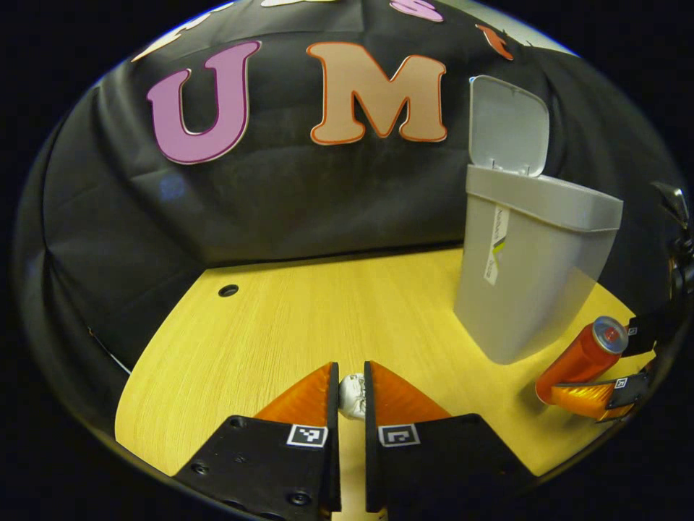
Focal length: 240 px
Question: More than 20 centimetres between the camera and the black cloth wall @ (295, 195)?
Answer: Yes.

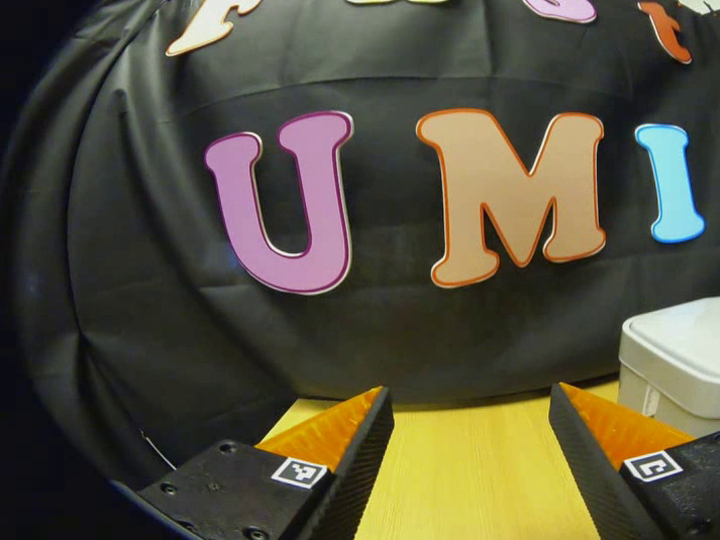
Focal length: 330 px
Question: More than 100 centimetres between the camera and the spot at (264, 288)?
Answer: No.

